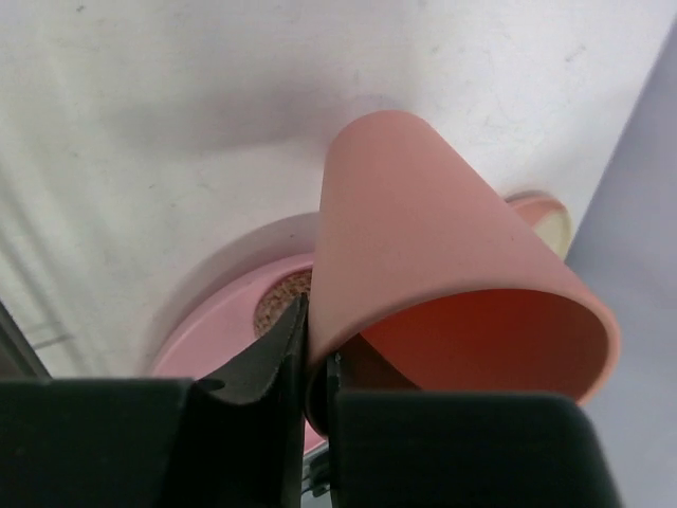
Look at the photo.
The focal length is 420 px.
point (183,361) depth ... 0.237 m
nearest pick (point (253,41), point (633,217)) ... point (253,41)
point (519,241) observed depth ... 0.101 m
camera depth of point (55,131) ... 0.153 m
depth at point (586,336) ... 0.113 m
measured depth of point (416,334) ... 0.161 m
